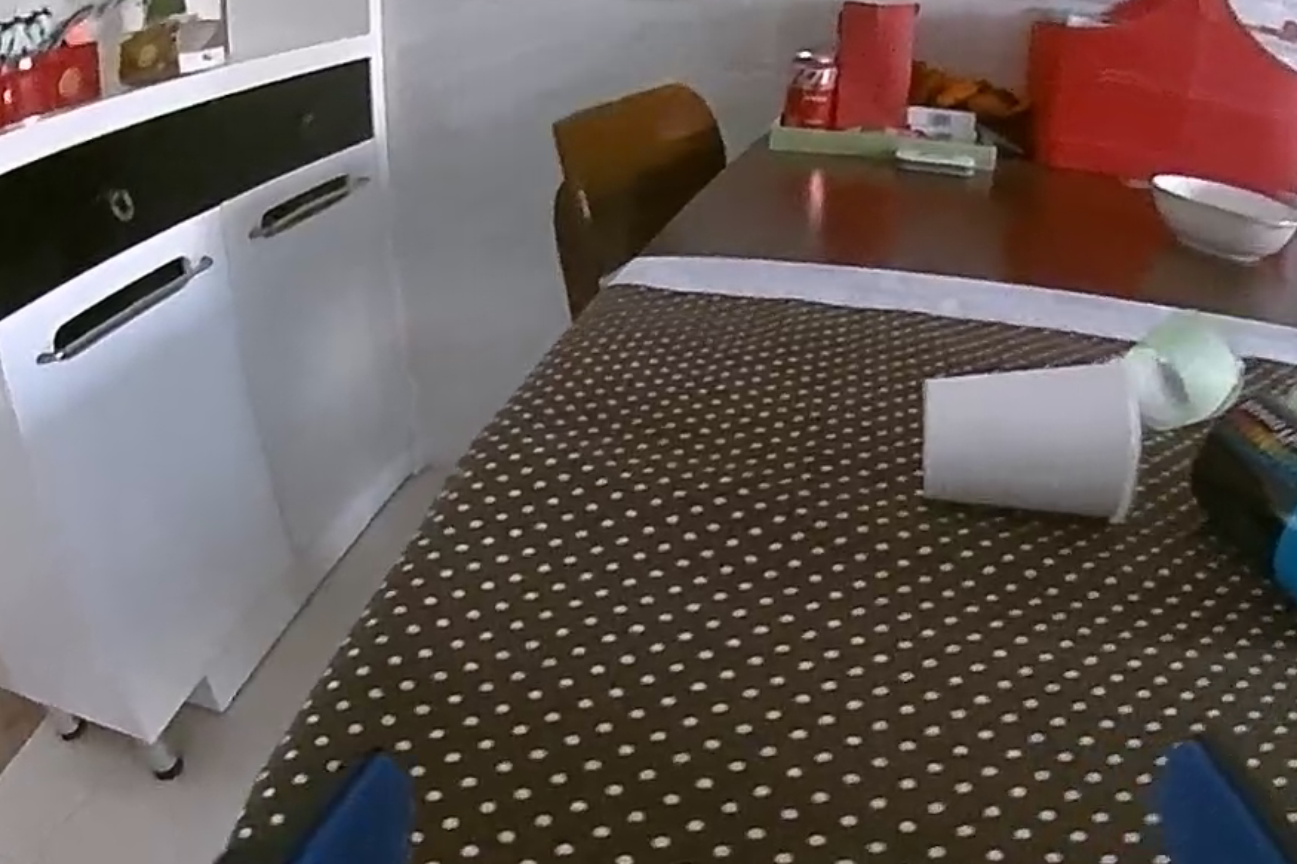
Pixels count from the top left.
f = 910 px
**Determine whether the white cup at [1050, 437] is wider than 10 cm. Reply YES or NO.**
NO

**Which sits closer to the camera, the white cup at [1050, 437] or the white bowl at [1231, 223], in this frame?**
the white cup

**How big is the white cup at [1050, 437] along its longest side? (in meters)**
0.09 m

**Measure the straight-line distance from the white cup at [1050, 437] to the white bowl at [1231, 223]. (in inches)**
24 in

